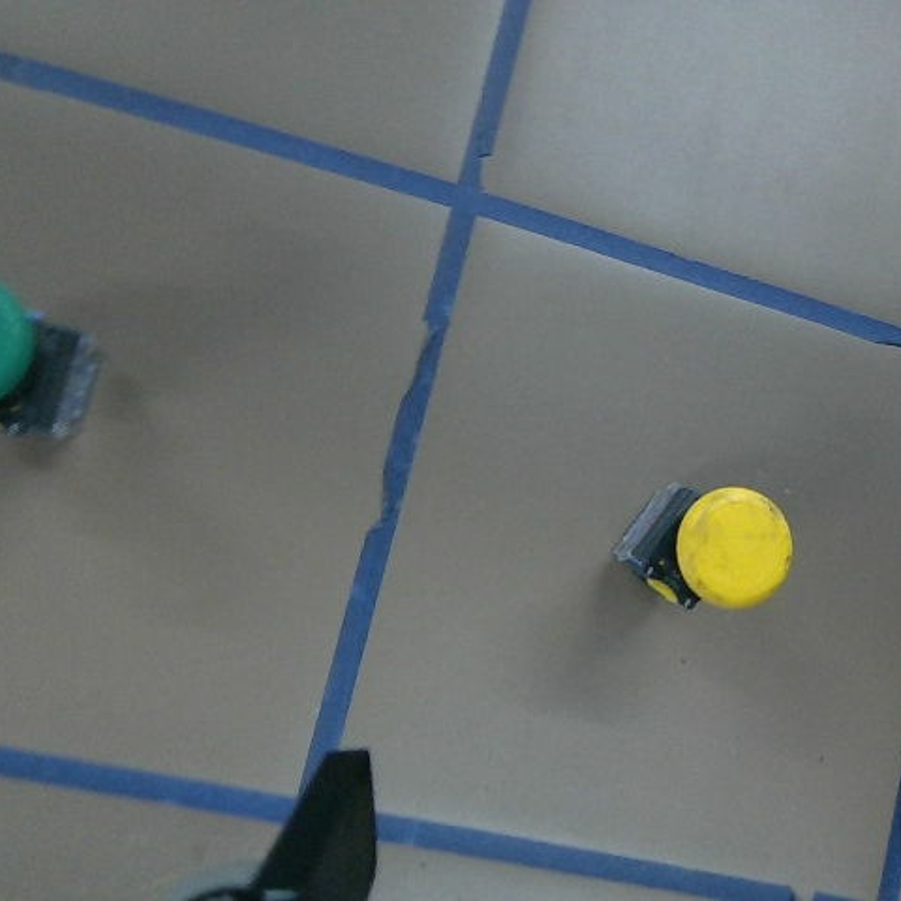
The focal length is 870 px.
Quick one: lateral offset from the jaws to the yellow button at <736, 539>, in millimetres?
Right 42 millimetres.
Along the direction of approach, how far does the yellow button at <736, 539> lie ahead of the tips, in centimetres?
11.9 centimetres.
